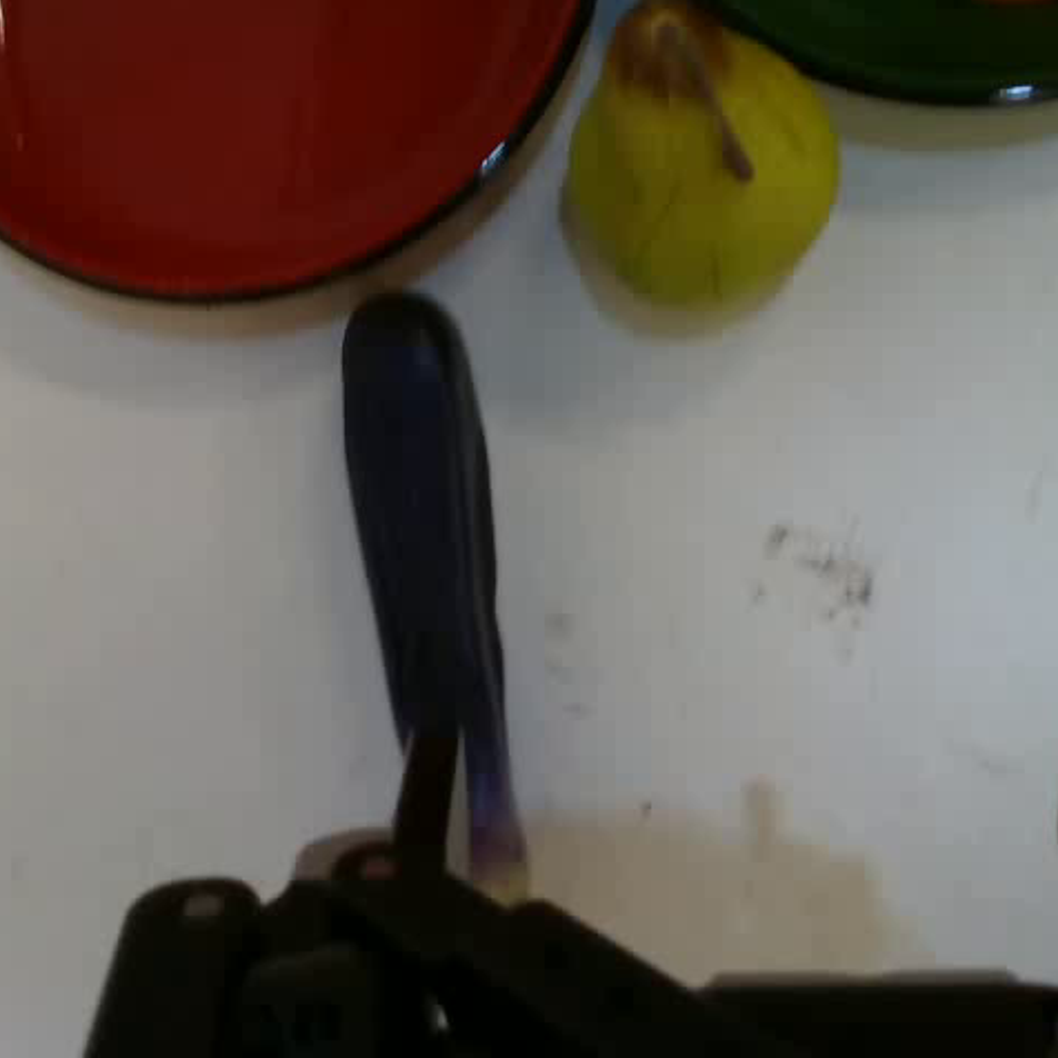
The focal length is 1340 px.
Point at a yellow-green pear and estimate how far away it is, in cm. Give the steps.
Pixel: (703, 158)
Opposite edges: (588, 102), (815, 237)
Span in pixels = √((815 - 588)² + (237 - 102)²) = 264 px
Real span ≈ 7.3 cm
Distance = focal length × real span / span in pixels = 1340 × 7.3 / 264 = 37.1 cm
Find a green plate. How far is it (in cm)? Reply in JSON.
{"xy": [950, 47], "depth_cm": 40.5}
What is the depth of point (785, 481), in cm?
41.3
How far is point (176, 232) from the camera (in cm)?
45.5
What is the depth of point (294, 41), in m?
0.459
